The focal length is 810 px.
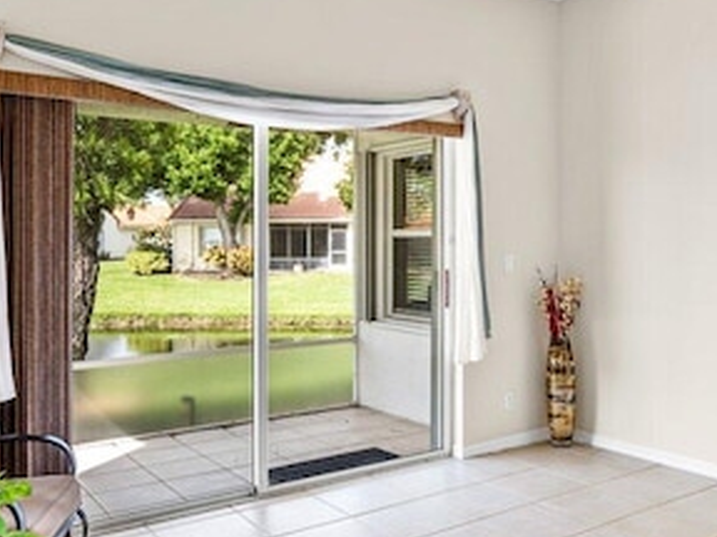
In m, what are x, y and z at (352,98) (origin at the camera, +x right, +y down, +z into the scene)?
(-0.02, -0.97, 4.59)

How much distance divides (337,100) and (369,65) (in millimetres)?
360

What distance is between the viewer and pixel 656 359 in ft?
15.8

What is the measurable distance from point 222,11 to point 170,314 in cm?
160

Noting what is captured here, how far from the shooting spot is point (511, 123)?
5259 mm

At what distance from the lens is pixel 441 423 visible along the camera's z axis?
17.3ft

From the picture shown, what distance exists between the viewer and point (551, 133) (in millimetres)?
5456

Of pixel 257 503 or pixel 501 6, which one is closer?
pixel 257 503

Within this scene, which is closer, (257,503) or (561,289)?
(257,503)

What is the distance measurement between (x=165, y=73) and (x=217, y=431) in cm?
225

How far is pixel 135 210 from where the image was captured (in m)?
4.23

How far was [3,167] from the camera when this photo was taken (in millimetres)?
3803

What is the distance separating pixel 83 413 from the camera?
4.29 meters

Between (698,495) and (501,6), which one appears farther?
(501,6)

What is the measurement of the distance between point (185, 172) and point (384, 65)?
132 cm

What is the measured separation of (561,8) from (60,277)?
3.66 meters

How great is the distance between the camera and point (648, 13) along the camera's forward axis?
4.78 m

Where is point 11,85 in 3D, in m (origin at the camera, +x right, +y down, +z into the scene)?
(-1.48, -0.79, 3.67)

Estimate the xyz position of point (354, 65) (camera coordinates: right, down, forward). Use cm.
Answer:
(-1, -116, 461)

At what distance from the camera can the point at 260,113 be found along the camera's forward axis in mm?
4252

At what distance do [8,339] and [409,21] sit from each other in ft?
9.13
